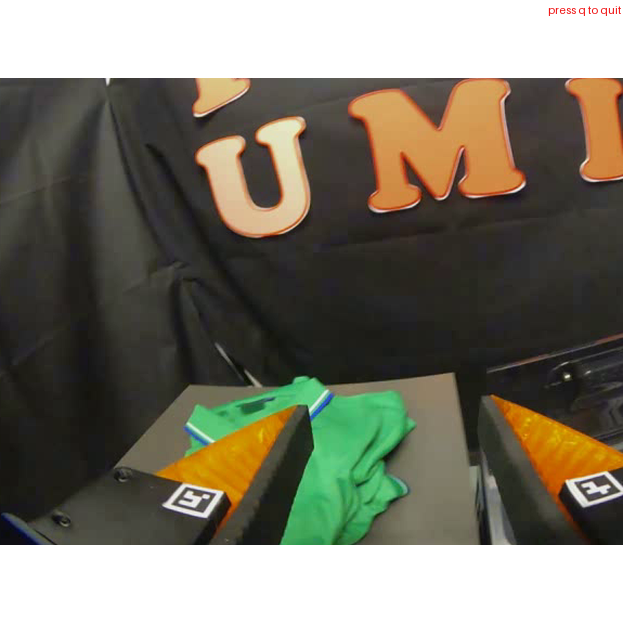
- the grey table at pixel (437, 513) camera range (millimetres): 233
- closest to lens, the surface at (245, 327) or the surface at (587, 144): surface at (587, 144)
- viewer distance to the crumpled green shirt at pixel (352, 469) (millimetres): 276
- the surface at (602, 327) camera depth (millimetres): 774
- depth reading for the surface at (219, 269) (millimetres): 1122
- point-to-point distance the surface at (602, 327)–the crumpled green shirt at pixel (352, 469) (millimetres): 944
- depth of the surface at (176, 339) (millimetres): 1077
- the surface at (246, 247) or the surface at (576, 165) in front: surface at (576, 165)
